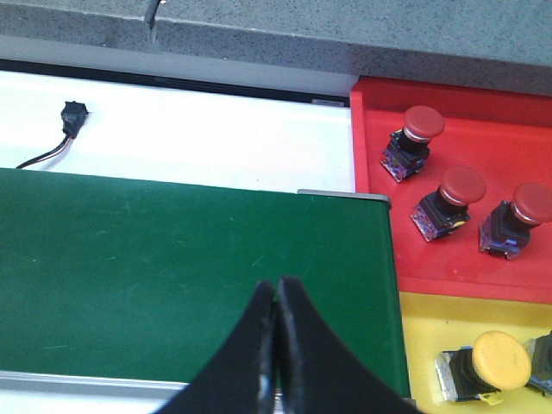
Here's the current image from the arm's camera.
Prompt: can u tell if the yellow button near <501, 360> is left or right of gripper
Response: right

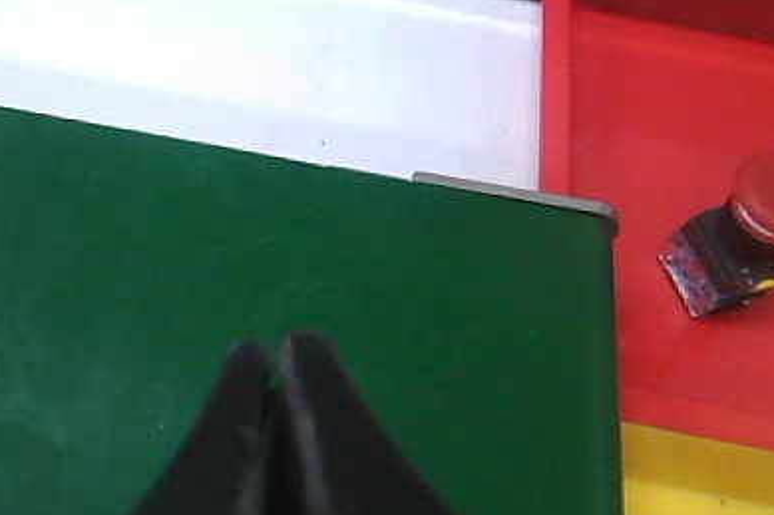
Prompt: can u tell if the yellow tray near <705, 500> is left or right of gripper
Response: right

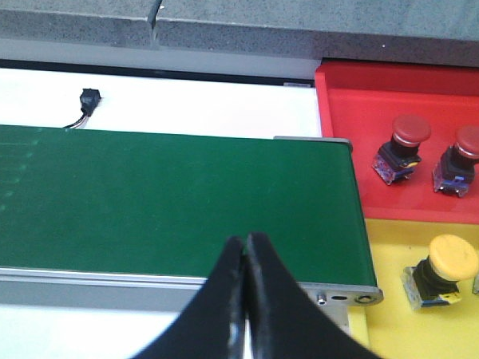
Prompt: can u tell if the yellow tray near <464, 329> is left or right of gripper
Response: right

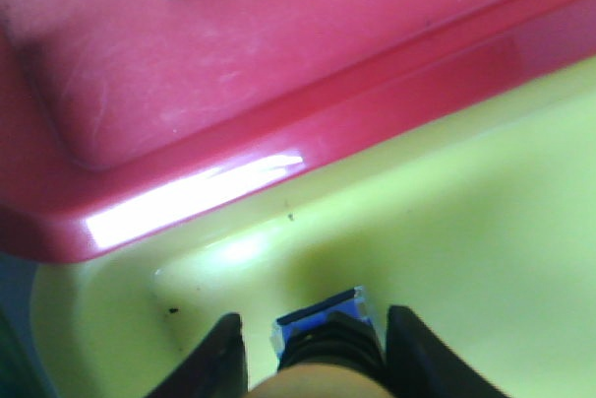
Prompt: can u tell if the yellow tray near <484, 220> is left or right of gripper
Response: right

